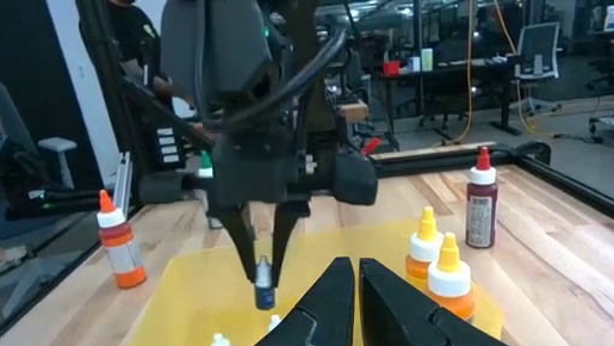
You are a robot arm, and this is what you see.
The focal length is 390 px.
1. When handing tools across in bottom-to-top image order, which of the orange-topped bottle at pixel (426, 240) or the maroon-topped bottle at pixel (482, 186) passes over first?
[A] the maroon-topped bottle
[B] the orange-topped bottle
B
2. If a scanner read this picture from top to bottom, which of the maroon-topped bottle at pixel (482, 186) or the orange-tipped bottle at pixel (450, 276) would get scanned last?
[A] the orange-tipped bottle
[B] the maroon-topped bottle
A
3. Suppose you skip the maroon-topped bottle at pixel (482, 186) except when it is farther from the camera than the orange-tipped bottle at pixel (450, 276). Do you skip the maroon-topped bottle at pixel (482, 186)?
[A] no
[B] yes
A
